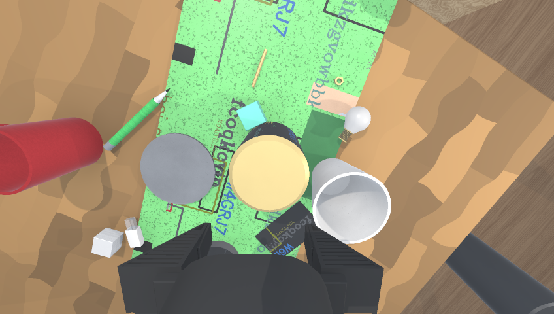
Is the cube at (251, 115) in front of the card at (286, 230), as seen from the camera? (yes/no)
yes
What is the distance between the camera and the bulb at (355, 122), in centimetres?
It's 29 cm away.
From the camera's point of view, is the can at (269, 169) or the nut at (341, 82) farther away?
The nut, by depth.
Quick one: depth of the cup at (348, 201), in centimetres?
31 cm or so.
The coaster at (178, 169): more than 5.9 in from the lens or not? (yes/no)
yes
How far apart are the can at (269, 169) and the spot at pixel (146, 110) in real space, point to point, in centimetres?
Roughly 19 cm.
